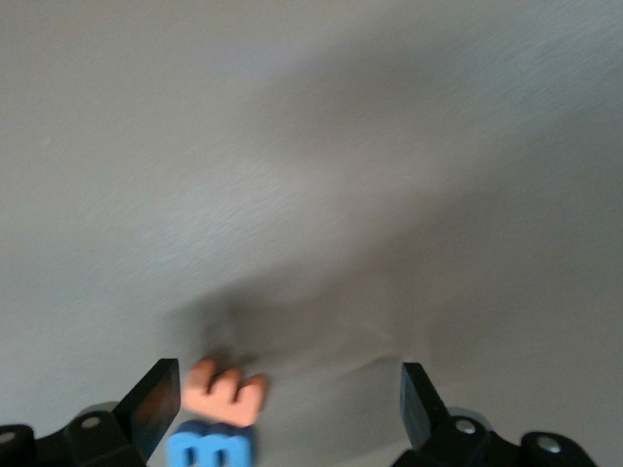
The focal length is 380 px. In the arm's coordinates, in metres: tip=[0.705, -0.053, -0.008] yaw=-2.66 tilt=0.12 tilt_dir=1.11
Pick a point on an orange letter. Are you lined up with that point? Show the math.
Orange letter: pixel (225, 391)
Spot straight below the gripper: (290, 380)
Offset right in the image: about -0.026 m
Offset up in the image: about -0.001 m
Image right, in the arm's axes = (cos(yaw), sin(yaw)) = (cos(-2.66), sin(-2.66)) = (-0.886, -0.463)
Image up, in the arm's axes = (-sin(yaw), cos(yaw)) = (0.463, -0.886)
Move = offset right * image right + offset up * image up = -0.026 * (-0.886, -0.463) + (-0.001) * (0.463, -0.886) = (0.023, 0.013) m
New position = tip + move = (0.705, -0.053) + (0.023, 0.013) = (0.728, -0.040) m
Length of the move = sqrt(0.023^2 + 0.013^2) = 0.026 m
Lined up (within 0.02 m)? 0.026 >= 0.02, so no
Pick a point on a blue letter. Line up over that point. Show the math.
Blue letter: pixel (210, 447)
Spot straight below the gripper: (290, 380)
Offset right in the image: about -0.035 m
Offset up in the image: about -0.029 m
Image right, in the arm's axes = (cos(yaw), sin(yaw)) = (cos(-2.66), sin(-2.66)) = (-0.886, -0.463)
Image up, in the arm's axes = (-sin(yaw), cos(yaw)) = (0.463, -0.886)
Move = offset right * image right + offset up * image up = -0.035 * (-0.886, -0.463) + (-0.029) * (0.463, -0.886) = (0.018, 0.042) m
New position = tip + move = (0.705, -0.053) + (0.018, 0.042) = (0.723, -0.011) m
Length of the move = sqrt(0.018^2 + 0.042^2) = 0.046 m
Lined up before moving (within 0.02 m)? 0.046 >= 0.02, so no
